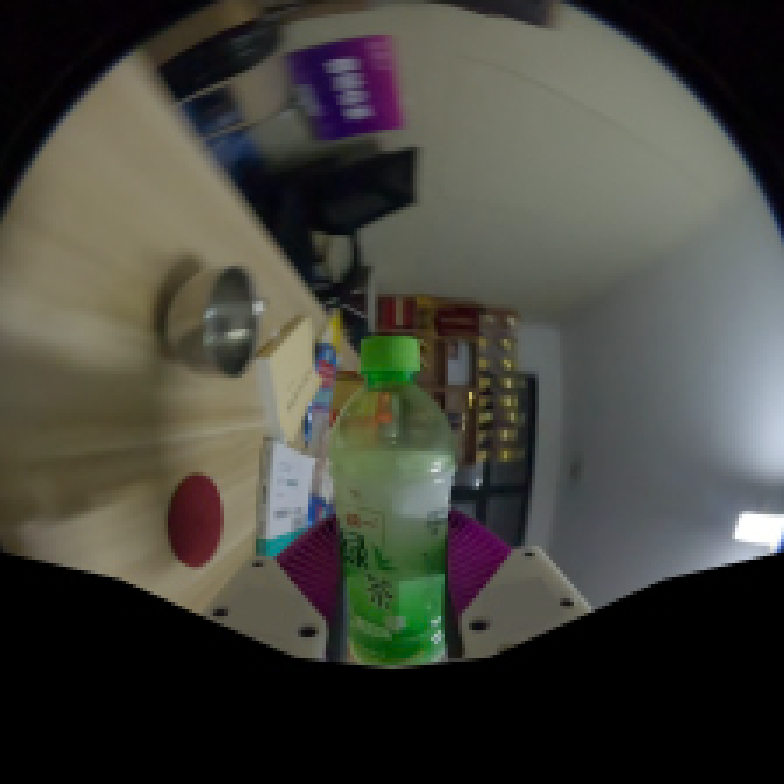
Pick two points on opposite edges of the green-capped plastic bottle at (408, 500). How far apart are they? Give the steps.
True size: about 4.1 cm
Edges: (337, 500), (449, 500)
Size in pixels = 449 - 337 = 112 px
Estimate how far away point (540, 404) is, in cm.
341.8
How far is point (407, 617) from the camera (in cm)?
10.3
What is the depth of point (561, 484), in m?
3.217
